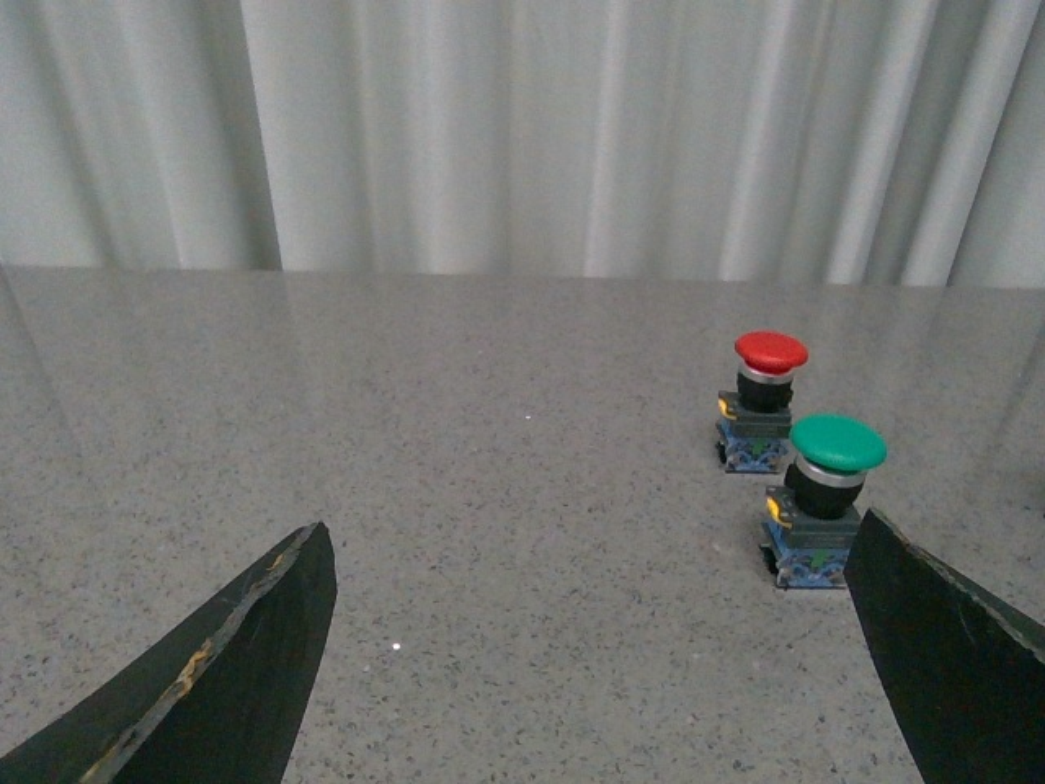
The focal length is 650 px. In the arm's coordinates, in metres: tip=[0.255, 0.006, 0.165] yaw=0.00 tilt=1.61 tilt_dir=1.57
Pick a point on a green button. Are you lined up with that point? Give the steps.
Green button: pixel (825, 498)
Spot straight below the gripper: below the image
Gap right in the image ≈ 0.119 m
Gap up in the image ≈ 0.139 m
Image right, in the arm's axes = (cos(yaw), sin(yaw)) = (cos(0.00), sin(0.00)) = (1.000, 0.000)
Image up, in the arm's axes = (-sin(yaw), cos(yaw)) = (0.000, 1.000)
Move = gap right × image right + gap up × image up = 0.119 × (1.000, 0.000) + 0.139 × (0.000, 1.000) = (0.119, 0.139) m
New position = tip + move = (0.255, 0.006) + (0.119, 0.139) = (0.374, 0.145) m
Distance to move = √(0.119² + 0.139²) = 0.183 m
Lined up (within 0.02 m)? 0.183 ≥ 0.02, so no
